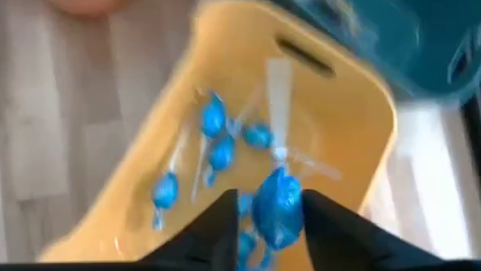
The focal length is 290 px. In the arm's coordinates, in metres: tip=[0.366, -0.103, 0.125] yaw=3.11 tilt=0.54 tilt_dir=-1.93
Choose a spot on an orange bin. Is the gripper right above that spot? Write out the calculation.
Orange bin: pixel (342, 122)
Where the gripper would land: (275, 201)
Gap right in the picture ≈ 0.084 m
Gap up in the picture ≈ 0.059 m
Picture right, in the arm's axes = (cos(yaw), sin(yaw)) = (cos(3.11), sin(3.11)) = (-1.000, 0.032)
Picture up, in the arm's axes = (-sin(yaw), cos(yaw)) = (-0.032, -1.000)
Move = gap right × picture right + gap up × picture up = 0.084 × (-1.000, 0.032) + 0.059 × (-0.032, -1.000) = (-0.086, -0.056) m
New position = tip + move = (0.366, -0.103) + (-0.086, -0.056) = (0.280, -0.159) m
Distance to move = √((-0.086)² + (-0.056)²) = 0.103 m
Lined up (within 0.02 m)? 0.103 ≥ 0.02, so no
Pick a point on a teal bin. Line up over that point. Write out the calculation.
Teal bin: pixel (422, 32)
Where the gripper would land: (275, 201)
Gap right in the picture ≈ 0.185 m
Gap up in the picture ≈ 0.159 m
Picture right, in the arm's axes = (cos(yaw), sin(yaw)) = (cos(3.11), sin(3.11)) = (-1.000, 0.032)
Picture up, in the arm's axes = (-sin(yaw), cos(yaw)) = (-0.032, -1.000)
Move = gap right × picture right + gap up × picture up = 0.185 × (-1.000, 0.032) + 0.159 × (-0.032, -1.000) = (-0.190, -0.153) m
New position = tip + move = (0.366, -0.103) + (-0.190, -0.153) = (0.176, -0.256) m
Distance to move = √((-0.190)² + (-0.153)²) = 0.244 m
Lined up already (within 0.02 m)? 0.244 ≥ 0.02, so no
